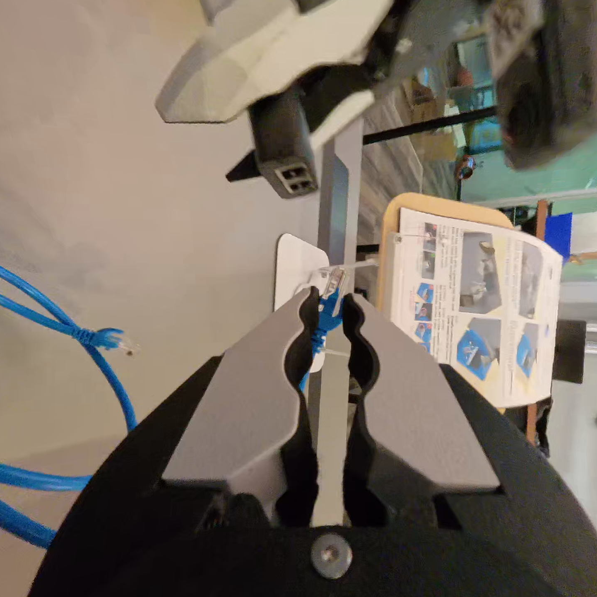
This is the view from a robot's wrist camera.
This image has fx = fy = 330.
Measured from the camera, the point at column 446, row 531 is 4.7 cm away.
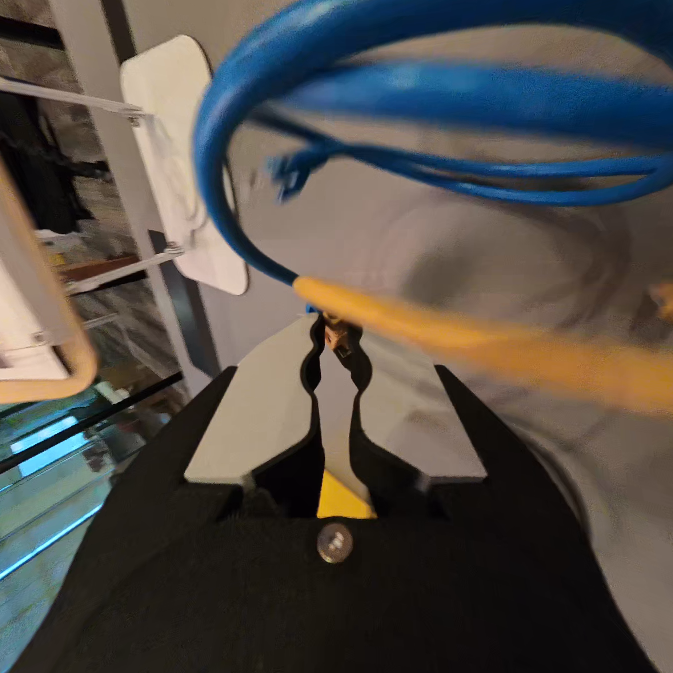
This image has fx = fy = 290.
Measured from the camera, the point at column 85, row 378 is 27.9 cm away.
